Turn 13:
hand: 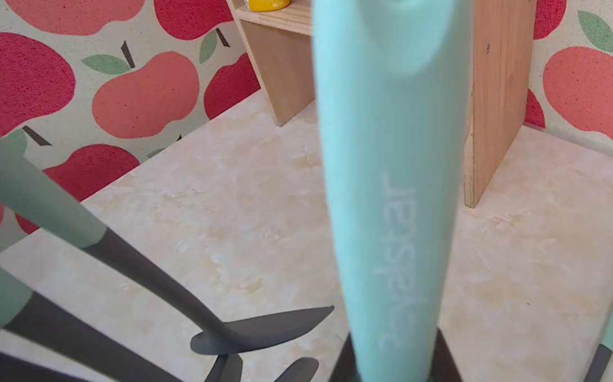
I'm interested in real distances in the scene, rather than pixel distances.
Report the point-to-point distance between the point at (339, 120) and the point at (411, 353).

roughly 4.1 centimeters

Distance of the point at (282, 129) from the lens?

roughly 71.7 centimeters

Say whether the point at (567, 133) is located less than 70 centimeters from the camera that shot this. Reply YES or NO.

YES

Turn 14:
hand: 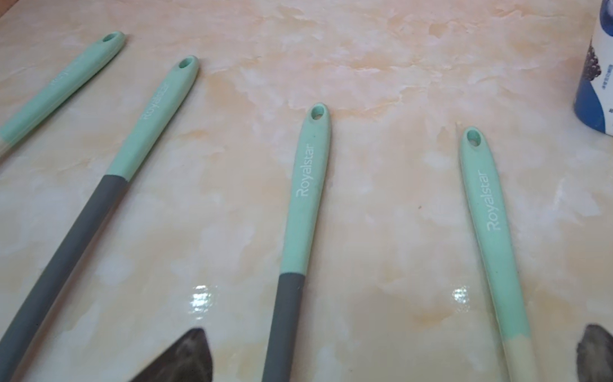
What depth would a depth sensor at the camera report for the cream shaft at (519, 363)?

roughly 14.6 centimeters

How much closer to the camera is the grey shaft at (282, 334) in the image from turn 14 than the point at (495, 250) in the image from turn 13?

26.4 centimeters

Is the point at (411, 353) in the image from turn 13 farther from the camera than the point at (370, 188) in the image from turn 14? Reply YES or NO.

NO

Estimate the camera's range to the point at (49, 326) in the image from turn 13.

roughly 15.5 centimeters

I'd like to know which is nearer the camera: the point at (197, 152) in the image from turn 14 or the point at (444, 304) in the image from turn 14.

the point at (444, 304) in the image from turn 14

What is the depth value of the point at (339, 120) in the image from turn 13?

roughly 4.8 centimeters

